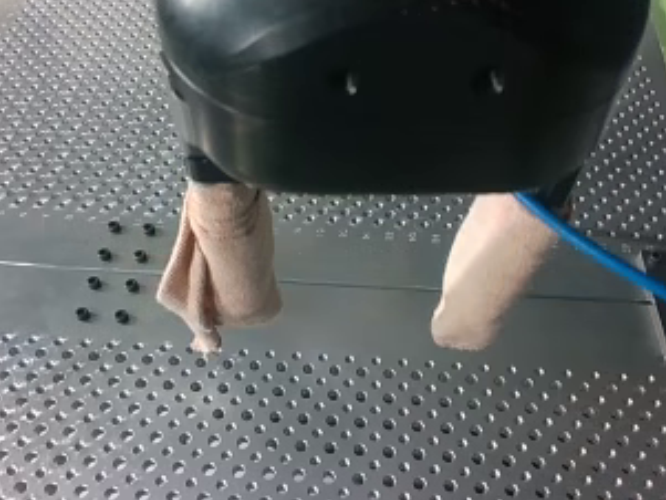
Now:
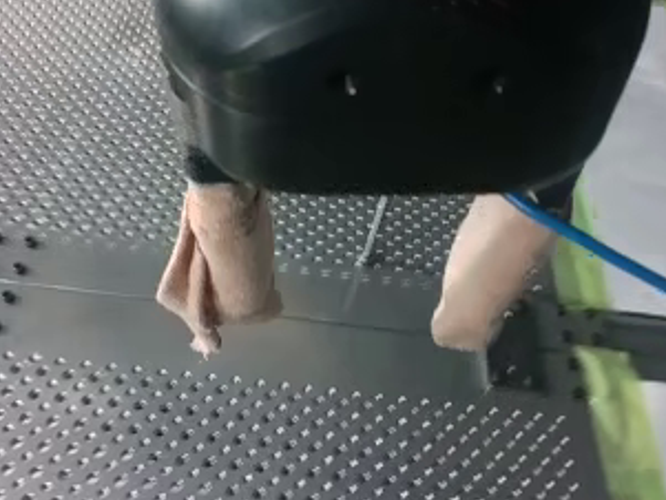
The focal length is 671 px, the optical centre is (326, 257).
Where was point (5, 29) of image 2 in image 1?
[100, 22]
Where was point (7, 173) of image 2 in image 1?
[118, 162]
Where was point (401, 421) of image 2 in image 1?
[570, 397]
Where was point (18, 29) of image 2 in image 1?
[113, 20]
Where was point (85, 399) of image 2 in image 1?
[221, 387]
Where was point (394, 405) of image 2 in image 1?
[560, 380]
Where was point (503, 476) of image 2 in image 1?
out of view
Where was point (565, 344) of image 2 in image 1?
out of view
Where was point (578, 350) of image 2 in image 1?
out of view
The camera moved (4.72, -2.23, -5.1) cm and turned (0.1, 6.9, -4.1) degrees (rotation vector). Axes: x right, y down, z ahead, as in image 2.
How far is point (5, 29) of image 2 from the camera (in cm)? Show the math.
Same point in image 1: (100, 22)
Lens distortion: small
Corrected for the turn = (100, 22) rotated by (-0.1, -6.9, 4.1) degrees = (25, -7)
Parallax in y = -7 − 29 = -36 px
Pixels from centre = -7 − 257 = -264 px
Depth = (focal length × move down − pixels from centre × move ahead) ÷ parallax = (671 × (-2.23) − (-264) × (-5.1)) ÷ (-36) = (-1496.33 − 1346.4) ÷ (-36) = -2842.73 ÷ (-36) = 79.0 cm
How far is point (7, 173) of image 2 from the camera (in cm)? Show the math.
Same point in image 1: (118, 162)
Lens distortion: small
Corrected for the turn = (118, 162) rotated by (-0.1, -6.9, 4.1) degrees = (33, 141)
Parallax in y = 141 − 173 = -32 px
Pixels from centre = 141 − 257 = -116 px
Depth = (focal length × move down − pixels from centre × move ahead) ÷ parallax = (671 × (-2.23) − (-116) × (-5.1)) ÷ (-32) = (-1496.33 − 591.6) ÷ (-32) = -2087.93 ÷ (-32) = 65.2 cm
